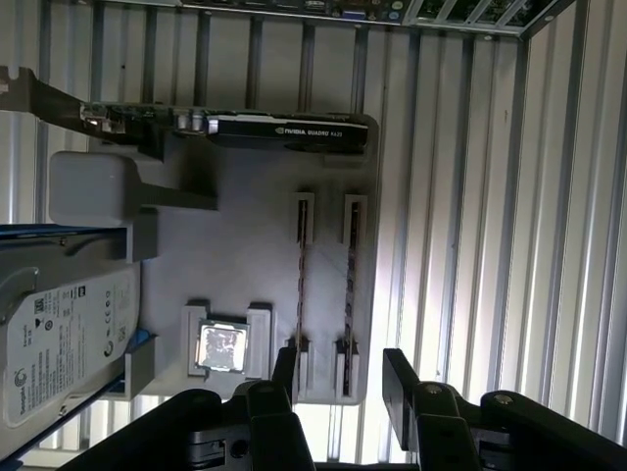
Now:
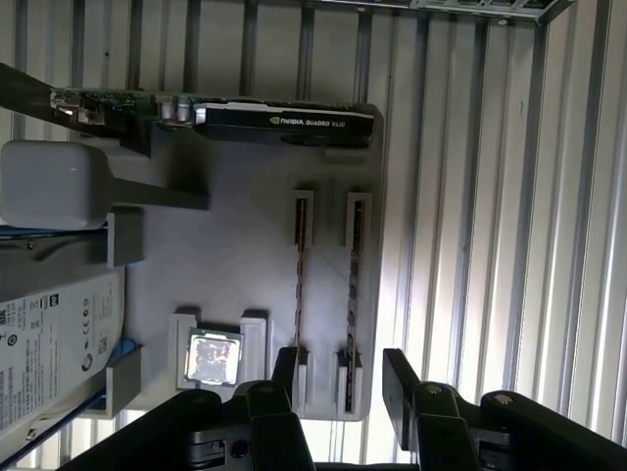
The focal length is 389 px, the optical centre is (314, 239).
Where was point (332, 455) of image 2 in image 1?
[331, 439]
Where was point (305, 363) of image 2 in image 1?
[306, 351]
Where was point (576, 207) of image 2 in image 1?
[556, 207]
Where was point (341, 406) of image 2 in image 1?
[339, 391]
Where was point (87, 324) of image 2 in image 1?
[109, 314]
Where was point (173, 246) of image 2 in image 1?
[185, 244]
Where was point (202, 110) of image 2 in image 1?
[214, 121]
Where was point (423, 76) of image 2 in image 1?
[415, 86]
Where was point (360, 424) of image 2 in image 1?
[357, 407]
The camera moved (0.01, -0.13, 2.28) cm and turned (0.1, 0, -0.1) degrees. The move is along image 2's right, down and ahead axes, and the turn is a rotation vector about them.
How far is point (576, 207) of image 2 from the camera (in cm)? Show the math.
Same point in image 1: (556, 207)
Lens distortion: small
With the camera's turn undone = (556, 207) rotated by (-0.1, 0, 0.1) degrees = (556, 208)
Disparity in x = 556 - 576 = -20 px
Pixels from centre = 556 - 314 = 242 px
Depth = (focal length × move right - pixels from centre × move ahead) / disparity = (389 × 0.01 - 242 × 2.28) / (-20) = (3.89 - 551.76) / (-20) = -547.87 / (-20) = 27.4 cm
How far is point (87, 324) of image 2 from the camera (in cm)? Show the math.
Same point in image 1: (109, 314)
Lens distortion: small
With the camera's turn undone = (109, 314) rotated by (-0.1, 0, 0.1) degrees = (109, 314)
Disparity in x = 109 - 87 = 22 px
Pixels from centre = 109 - 314 = -205 px
Depth = (focal length × move right - pixels from centre × move ahead) / disparity = (389 × 0.01 - (-205) × 2.28) / 22 = (3.89 - (-467.4)) / 22 = 471.29 / 22 = 21.4 cm
